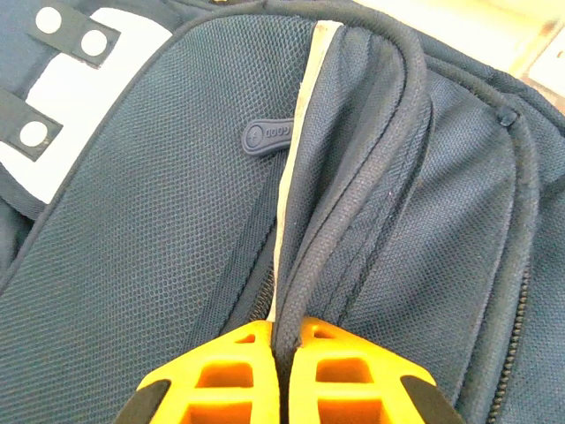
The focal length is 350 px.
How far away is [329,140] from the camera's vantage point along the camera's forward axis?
0.314 feet

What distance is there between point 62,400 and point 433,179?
140 mm

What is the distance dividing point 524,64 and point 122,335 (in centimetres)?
27.4

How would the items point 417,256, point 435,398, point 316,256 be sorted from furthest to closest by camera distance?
point 417,256, point 316,256, point 435,398

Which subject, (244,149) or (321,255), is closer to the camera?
(321,255)

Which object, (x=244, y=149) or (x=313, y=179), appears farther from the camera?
(x=244, y=149)

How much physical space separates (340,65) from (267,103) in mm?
29

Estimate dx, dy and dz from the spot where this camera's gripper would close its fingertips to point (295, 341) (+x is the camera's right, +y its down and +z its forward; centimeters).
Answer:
(0.2, -0.6, -1.8)

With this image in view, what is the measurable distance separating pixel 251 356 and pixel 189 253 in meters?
0.051

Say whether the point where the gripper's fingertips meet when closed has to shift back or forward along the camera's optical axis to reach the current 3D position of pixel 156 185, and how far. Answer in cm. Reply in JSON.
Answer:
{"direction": "forward", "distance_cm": 2.8}

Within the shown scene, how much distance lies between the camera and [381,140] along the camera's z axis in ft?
0.260

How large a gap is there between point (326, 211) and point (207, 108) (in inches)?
2.75

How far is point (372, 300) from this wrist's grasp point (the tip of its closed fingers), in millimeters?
29

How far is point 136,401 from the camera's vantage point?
0.187 feet

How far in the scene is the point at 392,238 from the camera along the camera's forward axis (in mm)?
105

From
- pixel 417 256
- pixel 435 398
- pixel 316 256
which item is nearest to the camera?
pixel 435 398

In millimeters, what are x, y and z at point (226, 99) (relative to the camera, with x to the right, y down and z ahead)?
(-19, -40, 123)

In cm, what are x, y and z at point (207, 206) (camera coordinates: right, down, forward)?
(-2.4, -0.2, 11.6)

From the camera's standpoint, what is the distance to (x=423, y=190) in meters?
0.108

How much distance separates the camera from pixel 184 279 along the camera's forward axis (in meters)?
0.112

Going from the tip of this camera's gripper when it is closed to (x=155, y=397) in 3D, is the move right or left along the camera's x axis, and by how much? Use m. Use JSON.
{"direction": "left", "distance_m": 0.023}

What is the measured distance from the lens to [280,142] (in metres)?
0.112

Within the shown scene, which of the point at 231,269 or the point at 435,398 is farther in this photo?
the point at 231,269

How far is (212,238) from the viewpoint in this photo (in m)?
0.114

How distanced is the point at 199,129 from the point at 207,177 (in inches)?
0.73

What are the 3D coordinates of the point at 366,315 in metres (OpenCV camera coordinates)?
(0.026, 0.031, 0.102)

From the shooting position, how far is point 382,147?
78mm
